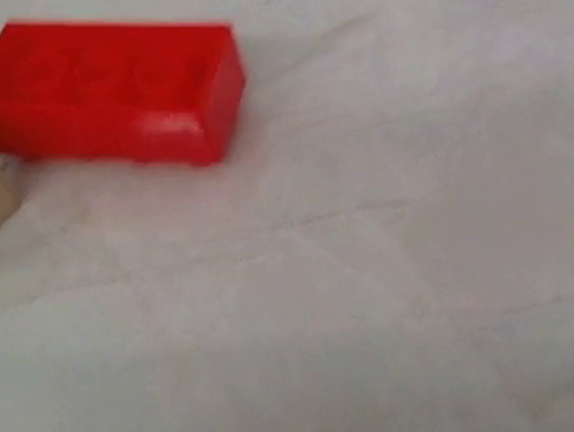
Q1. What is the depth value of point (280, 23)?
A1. 9.5 inches

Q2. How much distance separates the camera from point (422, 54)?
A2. 8.7 inches

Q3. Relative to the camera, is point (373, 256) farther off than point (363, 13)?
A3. no

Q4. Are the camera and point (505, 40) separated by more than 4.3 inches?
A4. yes

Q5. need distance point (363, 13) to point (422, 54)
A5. 1.0 inches

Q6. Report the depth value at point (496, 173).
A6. 7.6 inches

